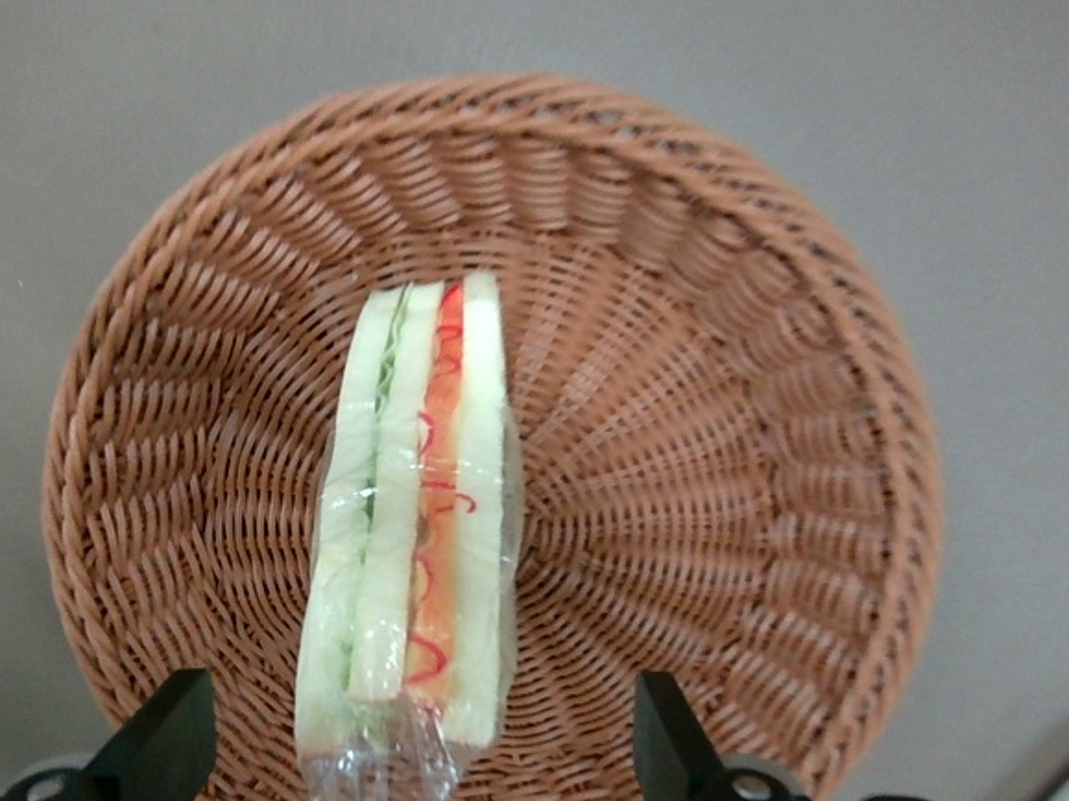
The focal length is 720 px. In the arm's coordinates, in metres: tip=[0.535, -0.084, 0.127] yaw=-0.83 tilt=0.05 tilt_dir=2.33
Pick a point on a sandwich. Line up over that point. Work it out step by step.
Sandwich: pixel (410, 537)
Where the gripper would land: (431, 677)
Error right in the picture ≈ -0.007 m
Error up in the picture ≈ 0.028 m
Picture right, in the arm's axes = (cos(yaw), sin(yaw)) = (cos(-0.83), sin(-0.83)) = (0.675, -0.738)
Picture up, in the arm's axes = (-sin(yaw), cos(yaw)) = (0.738, 0.675)
Move = error right * picture right + error up * picture up = -0.007 * (0.675, -0.738) + 0.028 * (0.738, 0.675) = (0.016, 0.024) m
Goal = tip + move = (0.535, -0.084) + (0.016, 0.024) = (0.551, -0.060) m
Distance to move = sqrt(0.016^2 + 0.024^2) = 0.029 m
Lined up to begin with (within 0.02 m)? 0.029 >= 0.02, so no
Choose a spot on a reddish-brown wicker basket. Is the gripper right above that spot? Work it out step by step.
Reddish-brown wicker basket: pixel (719, 462)
Where the gripper would land: (431, 677)
Error right in the picture ≈ 0.094 m
Error up in the picture ≈ 0.030 m
Picture right, in the arm's axes = (cos(yaw), sin(yaw)) = (cos(-0.83), sin(-0.83)) = (0.675, -0.738)
Picture up, in the arm's axes = (-sin(yaw), cos(yaw)) = (0.738, 0.675)
Move = error right * picture right + error up * picture up = 0.094 * (0.675, -0.738) + 0.030 * (0.738, 0.675) = (0.086, -0.049) m
Goal = tip + move = (0.535, -0.084) + (0.086, -0.049) = (0.621, -0.133) m
Distance to move = sqrt(0.086^2 + (-0.049)^2) = 0.099 m
Lined up (within 0.02 m)? 0.099 >= 0.02, so no
